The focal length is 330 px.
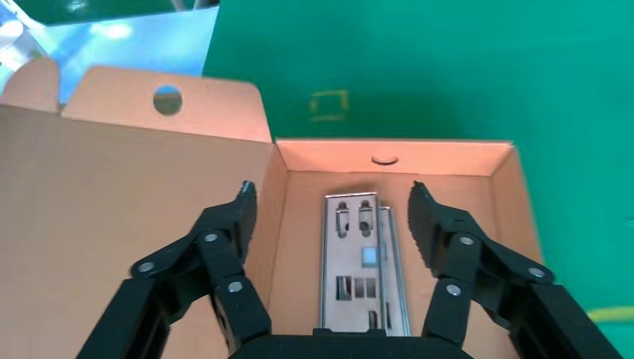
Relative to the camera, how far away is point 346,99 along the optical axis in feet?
1.101

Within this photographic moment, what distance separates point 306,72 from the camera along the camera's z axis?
356 millimetres

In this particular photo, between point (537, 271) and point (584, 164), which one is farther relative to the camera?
point (584, 164)

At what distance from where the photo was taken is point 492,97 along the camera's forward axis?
1.044 feet

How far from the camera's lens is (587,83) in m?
0.312

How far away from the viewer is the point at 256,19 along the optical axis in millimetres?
398

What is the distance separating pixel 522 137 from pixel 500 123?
2.3 cm

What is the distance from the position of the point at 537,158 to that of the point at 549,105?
0.063 m

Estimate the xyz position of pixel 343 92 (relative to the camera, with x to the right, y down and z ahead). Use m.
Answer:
(0.027, -0.095, 0.339)

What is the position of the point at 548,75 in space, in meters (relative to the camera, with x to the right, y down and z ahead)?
(0.230, -0.107, 0.322)

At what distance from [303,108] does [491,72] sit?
0.196 meters

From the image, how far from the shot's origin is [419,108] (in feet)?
1.057

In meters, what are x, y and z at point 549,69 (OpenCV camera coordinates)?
(0.233, -0.114, 0.324)

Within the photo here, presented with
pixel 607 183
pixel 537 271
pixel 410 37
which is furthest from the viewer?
pixel 410 37

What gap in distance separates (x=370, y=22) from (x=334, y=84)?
0.322 ft

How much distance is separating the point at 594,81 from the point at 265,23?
35.4 centimetres

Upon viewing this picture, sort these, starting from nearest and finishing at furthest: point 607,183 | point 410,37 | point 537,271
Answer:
point 537,271, point 607,183, point 410,37

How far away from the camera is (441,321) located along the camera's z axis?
0.082 metres

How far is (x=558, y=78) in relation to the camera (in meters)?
0.319

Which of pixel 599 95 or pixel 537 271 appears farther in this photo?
pixel 599 95

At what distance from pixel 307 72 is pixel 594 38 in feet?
0.980

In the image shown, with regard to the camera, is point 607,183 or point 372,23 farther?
point 372,23

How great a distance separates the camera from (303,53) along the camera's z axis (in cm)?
36.8
